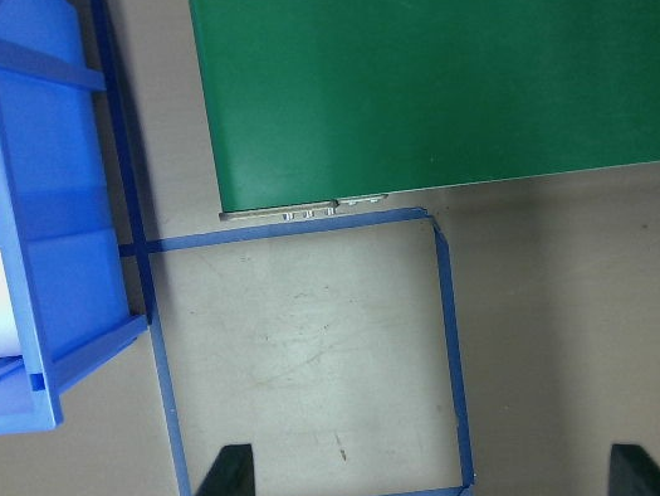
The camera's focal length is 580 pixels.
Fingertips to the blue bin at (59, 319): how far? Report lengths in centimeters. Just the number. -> 30.8
